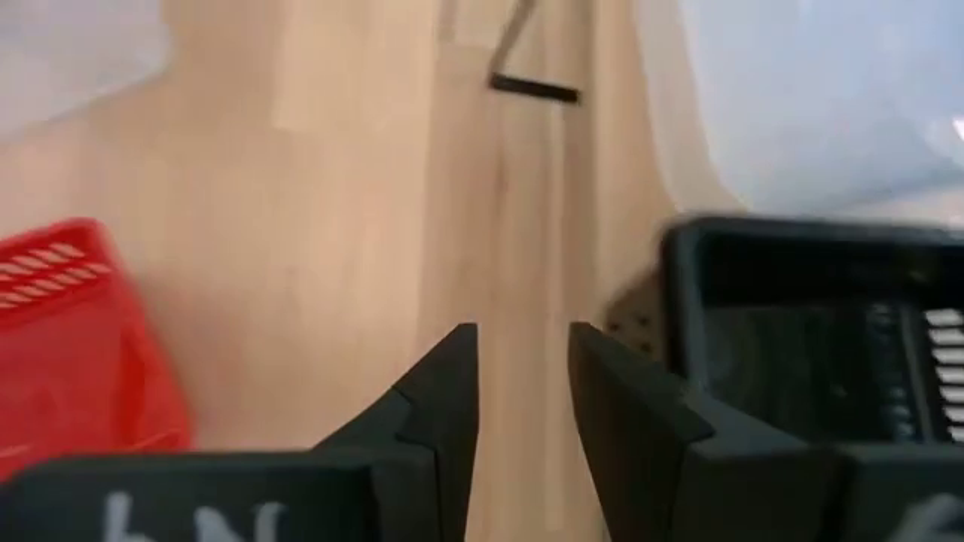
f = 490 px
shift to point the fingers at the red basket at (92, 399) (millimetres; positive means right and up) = -203, -88
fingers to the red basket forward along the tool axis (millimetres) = 107
